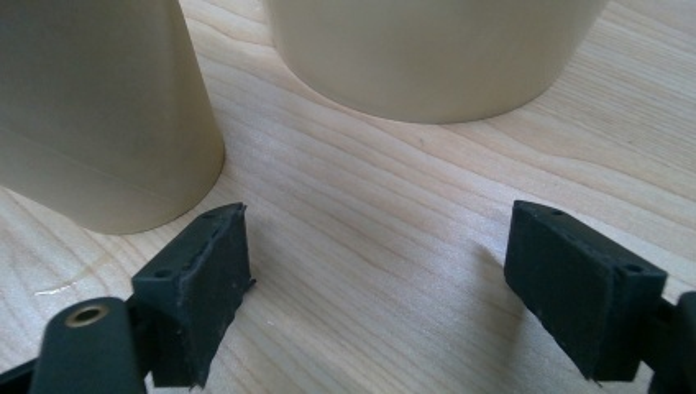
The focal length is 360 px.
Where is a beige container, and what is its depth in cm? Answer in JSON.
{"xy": [435, 56], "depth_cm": 10.6}
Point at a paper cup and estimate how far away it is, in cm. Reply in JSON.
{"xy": [99, 115], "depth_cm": 7.0}
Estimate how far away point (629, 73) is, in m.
0.143
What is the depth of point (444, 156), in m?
0.123
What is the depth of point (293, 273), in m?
0.103
